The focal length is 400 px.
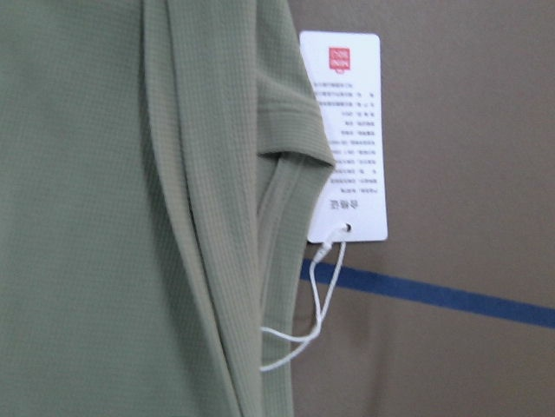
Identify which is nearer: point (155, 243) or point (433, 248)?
point (155, 243)

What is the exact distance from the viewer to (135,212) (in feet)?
0.555

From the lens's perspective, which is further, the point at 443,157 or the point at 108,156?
the point at 443,157

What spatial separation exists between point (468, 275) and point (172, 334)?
144 millimetres

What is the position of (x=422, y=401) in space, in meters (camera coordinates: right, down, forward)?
(0.069, 0.093, 0.192)

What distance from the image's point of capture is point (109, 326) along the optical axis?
6.57 inches

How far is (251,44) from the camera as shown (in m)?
0.176

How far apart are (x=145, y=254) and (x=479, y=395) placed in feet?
0.570

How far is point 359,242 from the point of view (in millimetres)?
192

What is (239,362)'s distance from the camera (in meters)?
0.166

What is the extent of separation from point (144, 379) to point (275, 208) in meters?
0.091

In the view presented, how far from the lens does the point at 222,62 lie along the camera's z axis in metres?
0.175

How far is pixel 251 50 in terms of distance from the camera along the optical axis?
0.176 m

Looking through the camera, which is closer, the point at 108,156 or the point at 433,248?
the point at 108,156

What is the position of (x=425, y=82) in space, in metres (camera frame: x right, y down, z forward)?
(0.074, -0.063, 0.202)

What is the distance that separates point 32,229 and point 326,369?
0.141 m

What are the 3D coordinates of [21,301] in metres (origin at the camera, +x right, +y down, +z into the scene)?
(-0.105, 0.038, 0.163)

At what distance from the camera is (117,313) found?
0.549 feet

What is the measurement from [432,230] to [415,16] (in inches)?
4.27

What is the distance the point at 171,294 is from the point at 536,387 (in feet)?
0.613

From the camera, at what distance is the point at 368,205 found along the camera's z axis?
19.3 centimetres
